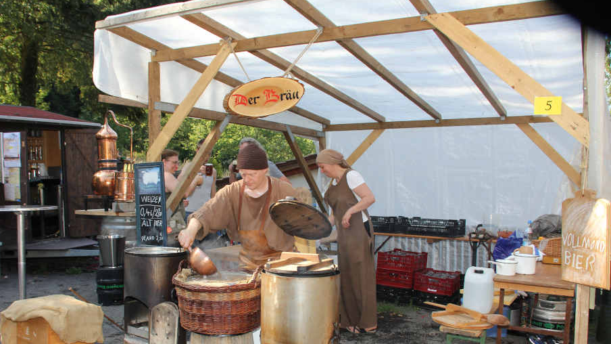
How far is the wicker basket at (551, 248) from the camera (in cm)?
462.1
